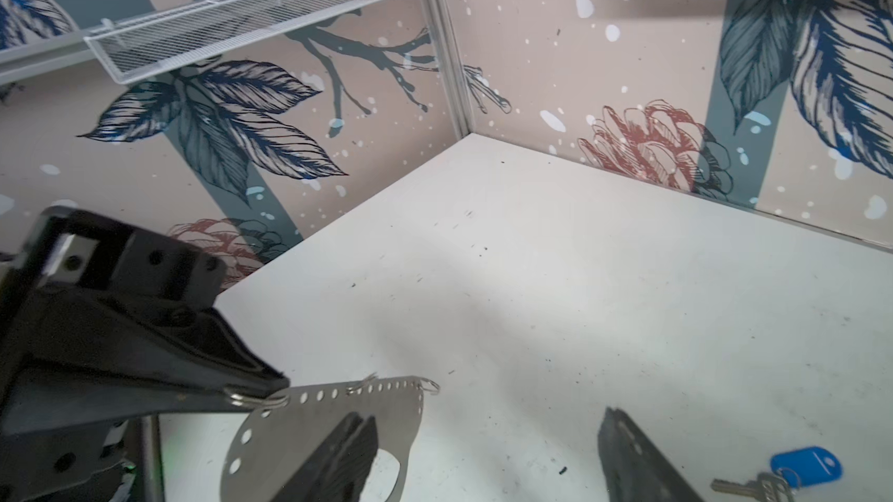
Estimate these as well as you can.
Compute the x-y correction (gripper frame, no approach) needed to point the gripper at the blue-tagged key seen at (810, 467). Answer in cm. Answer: right by 25.4 centimetres, down by 19.3 centimetres
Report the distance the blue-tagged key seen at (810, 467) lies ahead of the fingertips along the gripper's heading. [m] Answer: 0.101 metres
